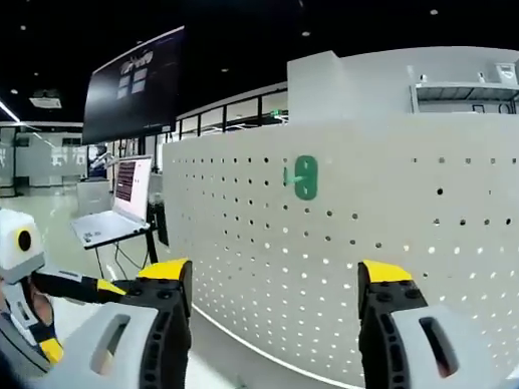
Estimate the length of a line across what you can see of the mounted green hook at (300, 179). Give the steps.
Actual size ≈ 4.5 cm
Endpoints: (300, 155), (300, 199)
Apparent size = 199 - 155 = 44 px
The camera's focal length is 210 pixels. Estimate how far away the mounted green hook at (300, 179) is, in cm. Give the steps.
Depth = focal length * actual size / apparent size = 210 * 4.5 / 44 = 21.5 cm
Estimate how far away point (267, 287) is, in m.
0.247
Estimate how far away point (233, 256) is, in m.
0.285
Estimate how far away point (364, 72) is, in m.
2.389
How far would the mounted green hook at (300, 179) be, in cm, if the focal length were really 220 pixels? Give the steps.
Depth = focal length * actual size / apparent size = 220 * 4.5 / 44 = 22.5 cm
